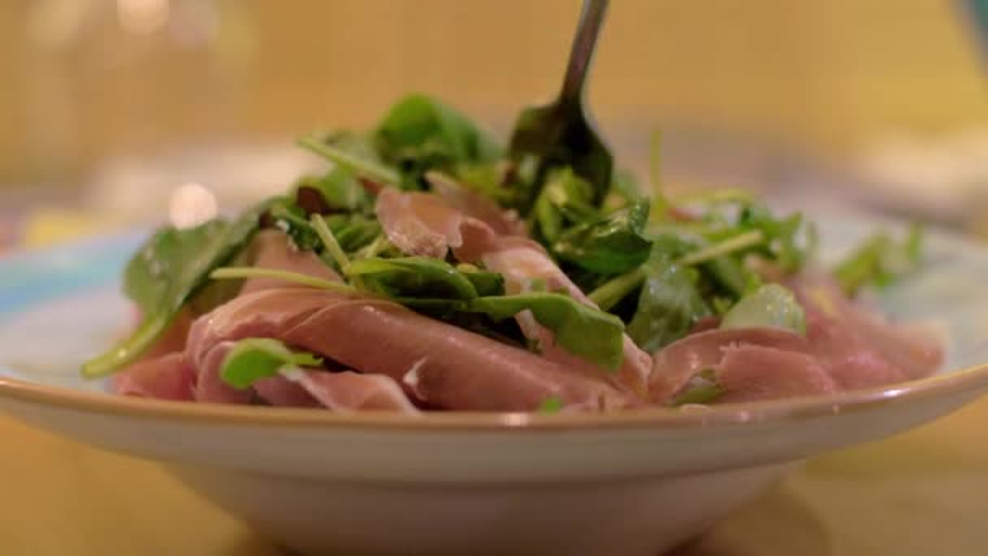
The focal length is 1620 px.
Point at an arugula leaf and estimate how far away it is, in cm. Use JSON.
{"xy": [173, 278], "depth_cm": 43.0}
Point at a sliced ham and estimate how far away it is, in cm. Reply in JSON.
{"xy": [405, 350], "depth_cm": 35.0}
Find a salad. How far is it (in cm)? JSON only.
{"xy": [498, 290], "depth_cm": 37.1}
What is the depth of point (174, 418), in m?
0.304
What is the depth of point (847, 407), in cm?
31.2
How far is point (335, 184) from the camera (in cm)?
42.0
